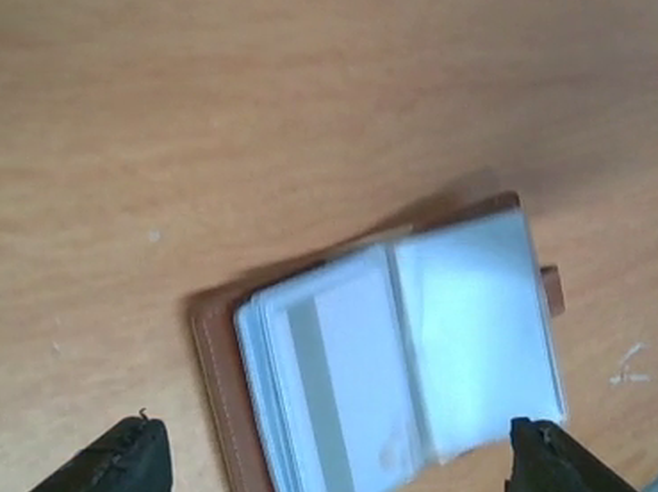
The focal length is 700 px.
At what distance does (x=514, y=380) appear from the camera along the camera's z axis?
0.29 metres

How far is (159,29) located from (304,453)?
0.15 meters

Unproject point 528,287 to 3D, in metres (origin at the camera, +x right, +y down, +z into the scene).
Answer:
(0.082, 0.017, 0.288)

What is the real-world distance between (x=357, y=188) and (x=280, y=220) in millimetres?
38

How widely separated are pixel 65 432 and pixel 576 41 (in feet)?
0.99

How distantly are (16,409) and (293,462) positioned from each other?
0.304 feet

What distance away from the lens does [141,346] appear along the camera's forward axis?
0.721ft

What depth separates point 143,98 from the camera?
0.706ft

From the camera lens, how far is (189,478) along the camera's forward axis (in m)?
0.23

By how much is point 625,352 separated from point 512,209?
0.551 ft

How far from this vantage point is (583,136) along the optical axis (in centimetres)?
36.6

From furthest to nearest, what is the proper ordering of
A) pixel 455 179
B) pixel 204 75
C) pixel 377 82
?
1. pixel 455 179
2. pixel 377 82
3. pixel 204 75

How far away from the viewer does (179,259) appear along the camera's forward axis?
0.23 meters

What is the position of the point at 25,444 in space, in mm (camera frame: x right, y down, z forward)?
(-86, 56, 200)

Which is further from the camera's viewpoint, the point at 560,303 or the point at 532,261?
the point at 560,303

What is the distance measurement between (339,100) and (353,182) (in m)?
0.03

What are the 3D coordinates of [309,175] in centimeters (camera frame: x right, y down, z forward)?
(-0.7, -2.6, 25.6)

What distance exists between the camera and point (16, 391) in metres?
0.20

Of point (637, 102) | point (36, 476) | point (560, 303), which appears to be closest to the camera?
point (36, 476)

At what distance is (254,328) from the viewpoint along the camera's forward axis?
0.758ft

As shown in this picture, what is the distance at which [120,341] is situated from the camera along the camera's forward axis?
216 mm

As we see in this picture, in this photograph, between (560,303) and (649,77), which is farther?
(649,77)

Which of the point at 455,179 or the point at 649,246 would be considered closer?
the point at 455,179
